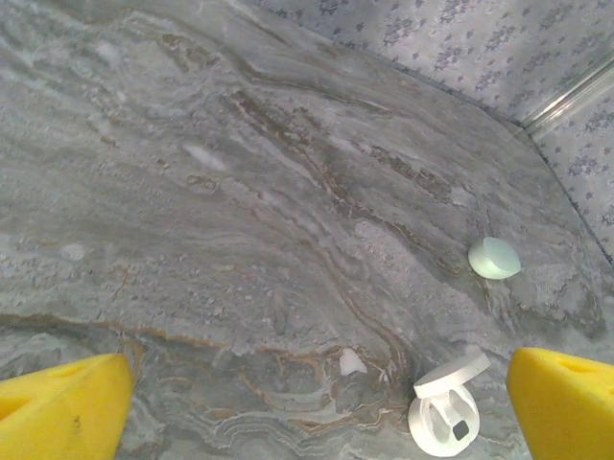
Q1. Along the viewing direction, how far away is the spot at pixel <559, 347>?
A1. Approx. 15.7 inches

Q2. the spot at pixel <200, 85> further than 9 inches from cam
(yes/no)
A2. Yes

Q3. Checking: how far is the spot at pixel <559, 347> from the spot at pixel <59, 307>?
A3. Approx. 17.9 inches

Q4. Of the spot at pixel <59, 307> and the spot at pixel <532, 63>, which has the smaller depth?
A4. The spot at pixel <59, 307>

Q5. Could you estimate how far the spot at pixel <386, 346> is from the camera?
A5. Approx. 10.9 inches

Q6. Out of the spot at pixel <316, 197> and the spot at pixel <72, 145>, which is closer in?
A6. The spot at pixel <72, 145>

